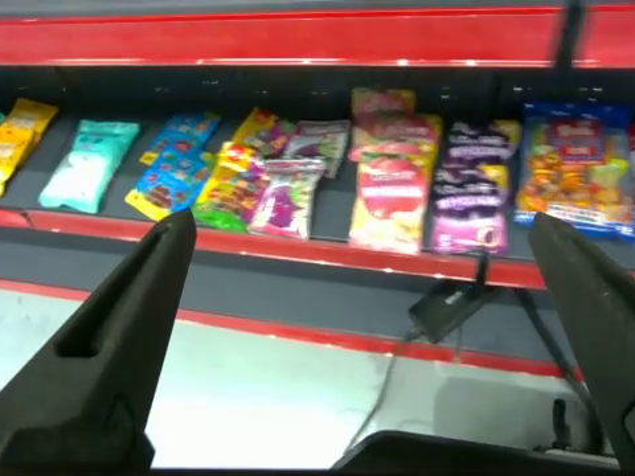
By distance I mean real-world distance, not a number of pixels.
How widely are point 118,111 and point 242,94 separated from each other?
29.6 cm

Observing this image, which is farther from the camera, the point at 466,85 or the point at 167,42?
the point at 466,85

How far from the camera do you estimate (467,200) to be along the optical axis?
0.67m

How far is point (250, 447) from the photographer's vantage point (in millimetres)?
1051

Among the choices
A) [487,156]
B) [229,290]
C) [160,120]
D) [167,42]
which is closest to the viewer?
[167,42]

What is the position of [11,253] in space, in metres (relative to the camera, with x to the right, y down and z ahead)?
(-0.953, 0.048, 1.363)

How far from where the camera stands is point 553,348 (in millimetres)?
920

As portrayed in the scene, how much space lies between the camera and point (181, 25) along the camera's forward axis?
387 millimetres

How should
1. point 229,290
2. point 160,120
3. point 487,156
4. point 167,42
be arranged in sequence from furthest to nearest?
point 229,290 → point 160,120 → point 487,156 → point 167,42

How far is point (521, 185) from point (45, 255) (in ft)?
4.35

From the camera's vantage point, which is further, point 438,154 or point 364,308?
point 364,308

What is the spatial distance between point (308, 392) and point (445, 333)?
366 millimetres

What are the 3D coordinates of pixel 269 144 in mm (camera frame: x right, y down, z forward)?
(-91, -174, 817)

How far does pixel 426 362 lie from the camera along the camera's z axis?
1016 millimetres

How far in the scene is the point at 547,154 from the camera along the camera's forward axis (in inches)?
25.88

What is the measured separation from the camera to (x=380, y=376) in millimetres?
1032

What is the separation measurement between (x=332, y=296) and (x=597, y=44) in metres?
0.84

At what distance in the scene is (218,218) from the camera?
0.75 m

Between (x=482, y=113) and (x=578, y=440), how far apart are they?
721 millimetres

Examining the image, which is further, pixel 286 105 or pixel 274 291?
pixel 274 291

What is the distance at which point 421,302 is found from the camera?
99.8 centimetres

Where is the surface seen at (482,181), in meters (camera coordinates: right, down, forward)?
(0.263, -0.089, 0.682)

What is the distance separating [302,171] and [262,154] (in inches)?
4.05
